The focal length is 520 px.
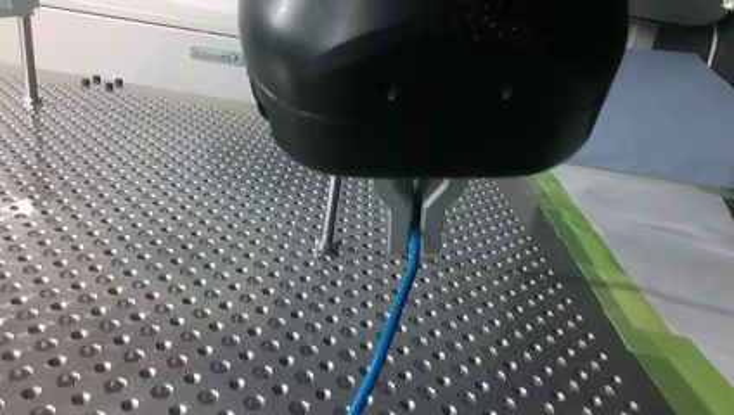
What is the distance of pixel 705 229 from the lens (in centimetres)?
62.1

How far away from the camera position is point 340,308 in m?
0.310

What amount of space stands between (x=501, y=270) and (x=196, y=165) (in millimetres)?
288

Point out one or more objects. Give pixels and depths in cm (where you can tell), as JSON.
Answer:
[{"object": "table", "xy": [173, 286], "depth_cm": 30.5}, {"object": "thin upright post", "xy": [329, 211], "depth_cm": 36.5}, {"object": "blue cable", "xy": [392, 320]}]

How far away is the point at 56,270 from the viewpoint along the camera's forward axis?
298 millimetres

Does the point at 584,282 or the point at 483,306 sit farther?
the point at 584,282

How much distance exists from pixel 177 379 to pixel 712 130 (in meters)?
0.988

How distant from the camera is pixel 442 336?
30.3 centimetres

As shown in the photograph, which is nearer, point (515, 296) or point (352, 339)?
point (352, 339)

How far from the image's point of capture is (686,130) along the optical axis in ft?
3.005

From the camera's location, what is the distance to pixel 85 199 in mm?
388

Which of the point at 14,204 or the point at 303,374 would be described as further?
the point at 14,204

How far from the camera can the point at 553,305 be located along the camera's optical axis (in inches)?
14.08

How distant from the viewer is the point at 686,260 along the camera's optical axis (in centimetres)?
49.8

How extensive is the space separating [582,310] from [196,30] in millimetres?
1038

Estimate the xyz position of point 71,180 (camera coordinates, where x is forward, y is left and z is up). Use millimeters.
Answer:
(410, 234, 34)

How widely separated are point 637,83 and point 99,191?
99.8cm

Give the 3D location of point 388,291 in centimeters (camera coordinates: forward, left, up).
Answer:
(33.6, -1.0, -4.3)
